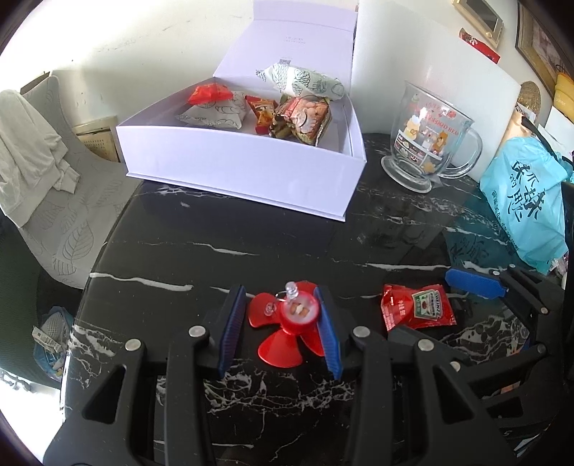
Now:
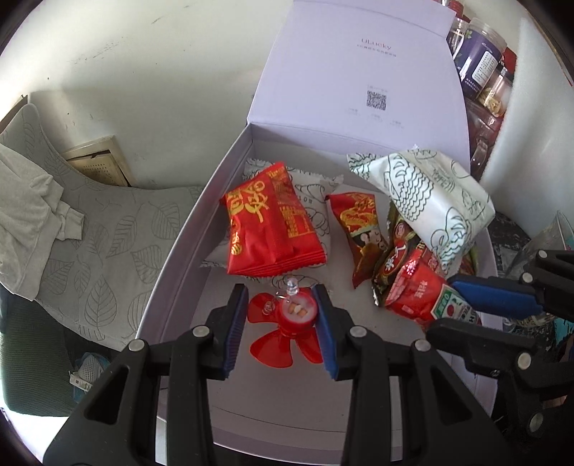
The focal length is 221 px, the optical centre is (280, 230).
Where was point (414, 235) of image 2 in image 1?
[285, 96]
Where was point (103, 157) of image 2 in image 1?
[103, 134]
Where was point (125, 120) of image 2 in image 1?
[129, 103]
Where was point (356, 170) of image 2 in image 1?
[256, 77]
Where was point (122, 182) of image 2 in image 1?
[114, 158]
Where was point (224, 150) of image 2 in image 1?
hidden
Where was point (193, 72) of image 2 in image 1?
[186, 69]
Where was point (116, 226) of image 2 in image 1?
[105, 186]
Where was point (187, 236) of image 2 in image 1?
[174, 97]
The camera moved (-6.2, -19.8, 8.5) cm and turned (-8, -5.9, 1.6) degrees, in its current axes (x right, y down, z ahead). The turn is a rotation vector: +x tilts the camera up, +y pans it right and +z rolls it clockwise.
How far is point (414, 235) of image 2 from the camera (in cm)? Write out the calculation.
Same point in image 1: (285, 96)
Lens distortion: too large to triangulate
Depth: about 12.3 cm
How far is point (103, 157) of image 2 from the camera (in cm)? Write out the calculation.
Same point in image 1: (103, 134)
Lens distortion: too large to triangulate
Depth: about 50.1 cm
